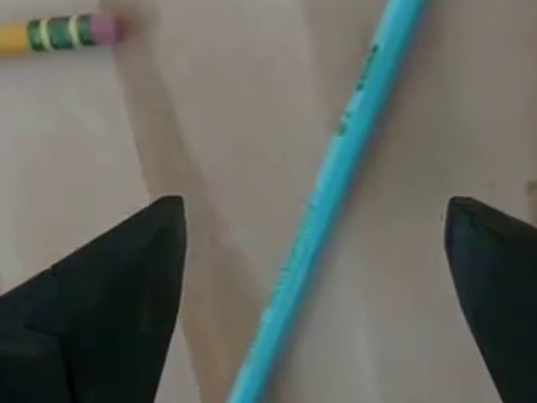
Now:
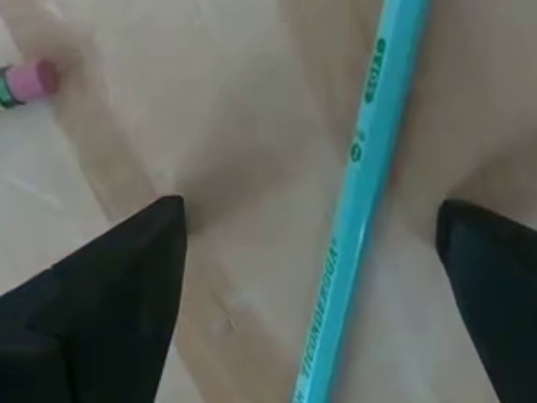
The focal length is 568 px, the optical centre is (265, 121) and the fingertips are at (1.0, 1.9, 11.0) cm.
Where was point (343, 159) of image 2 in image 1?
[331, 131]
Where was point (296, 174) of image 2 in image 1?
[292, 139]
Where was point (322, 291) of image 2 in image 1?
[297, 239]
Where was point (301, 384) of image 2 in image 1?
[265, 315]
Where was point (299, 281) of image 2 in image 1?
[281, 225]
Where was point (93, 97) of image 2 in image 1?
[149, 51]
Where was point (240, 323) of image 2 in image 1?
[226, 257]
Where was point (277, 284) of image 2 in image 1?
[261, 229]
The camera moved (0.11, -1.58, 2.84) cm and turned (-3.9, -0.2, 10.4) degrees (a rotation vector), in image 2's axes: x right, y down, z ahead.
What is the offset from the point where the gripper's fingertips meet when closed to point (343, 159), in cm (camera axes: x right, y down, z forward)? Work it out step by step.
In image 1: (331, 131)
Lens distortion: small
Corrected for the turn = (331, 131) rotated by (3.9, 0.2, -10.4) degrees = (330, 80)
Parallax in y = 80 - 159 = -79 px
Pixels from centre = 80 - 121 = -41 px
Depth = (focal length * move down - pixels from centre * move ahead) / parallax = (568 * (-1.58) - (-41) * 2.84) / (-79) = (-897.44 - (-116.44)) / (-79) = -781 / (-79) = 9.9 cm
Right of the camera = (x - centre x) * depth / focal length = (343 - 265) * 9.9 / 568 = 1.4 cm
Down from the camera = (y - centre y) * depth / focal length = (159 - 121) * 9.9 / 568 = 0.7 cm
Offset = (right, down, depth) - fingertips = (1.4, 0.7, 9.9) - (1.0, 1.9, 11.0) = (0.4, -1.2, -1.1) cm
Between the fingers? maybe
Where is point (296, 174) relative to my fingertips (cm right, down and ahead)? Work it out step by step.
In image 1: (292, 139)
Lens distortion: small
Corrected for the turn = (292, 139) rotated by (3.9, 0.2, -10.4) degrees = (293, 95)
Parallax in y = 95 - 174 = -79 px
Pixels from centre = 95 - 121 = -26 px
Depth = (focal length * move down - pixels from centre * move ahead) / parallax = (568 * (-1.58) - (-26) * 2.84) / (-79) = (-897.44 - (-73.84)) / (-79) = -823.6 / (-79) = 10.4 cm
Right of the camera = (x - centre x) * depth / focal length = (296 - 265) * 10.4 / 568 = 0.6 cm
Down from the camera = (y - centre y) * depth / focal length = (174 - 121) * 10.4 / 568 = 1.0 cm
Offset = (right, down, depth) - fingertips = (0.6, 1.0, 10.4) - (1.0, 1.9, 11.0) = (-0.4, -0.9, -0.6) cm
Between the fingers? maybe
